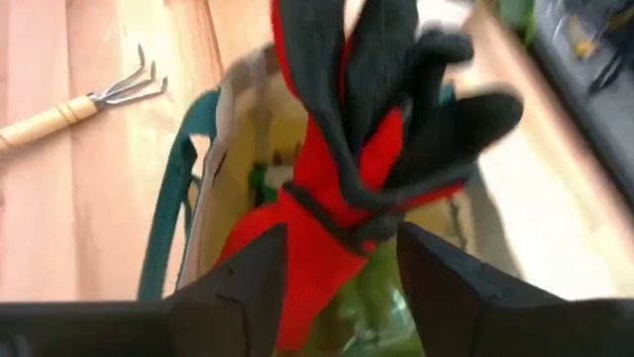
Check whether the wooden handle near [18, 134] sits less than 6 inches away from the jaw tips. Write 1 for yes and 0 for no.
0
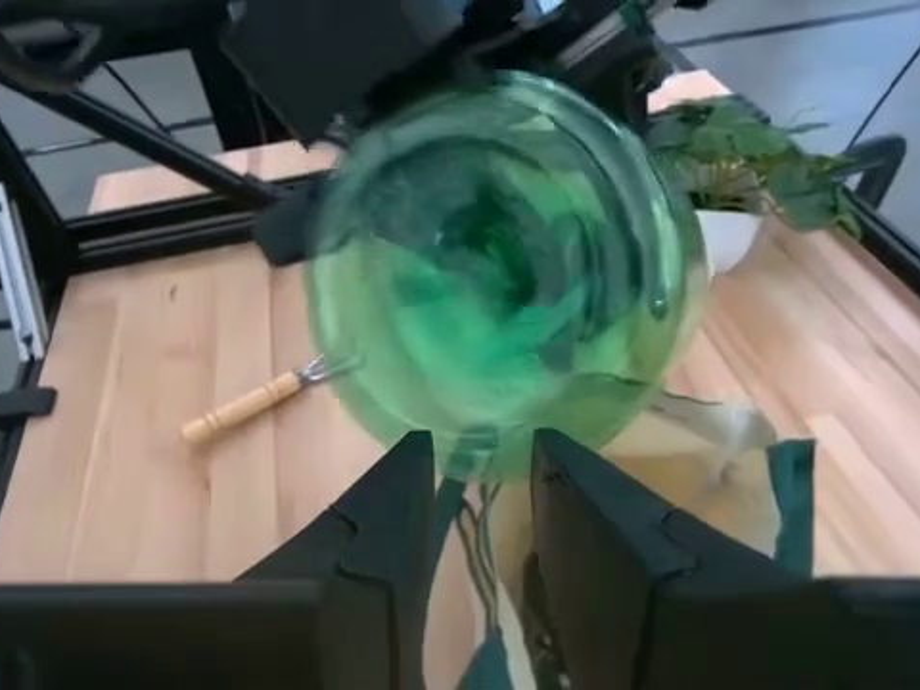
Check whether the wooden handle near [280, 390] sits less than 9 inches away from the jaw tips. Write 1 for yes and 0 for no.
0
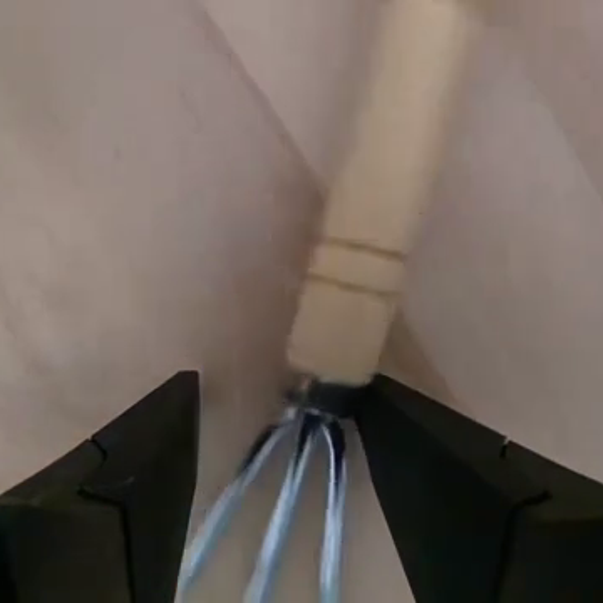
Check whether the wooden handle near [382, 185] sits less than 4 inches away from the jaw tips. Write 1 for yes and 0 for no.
1
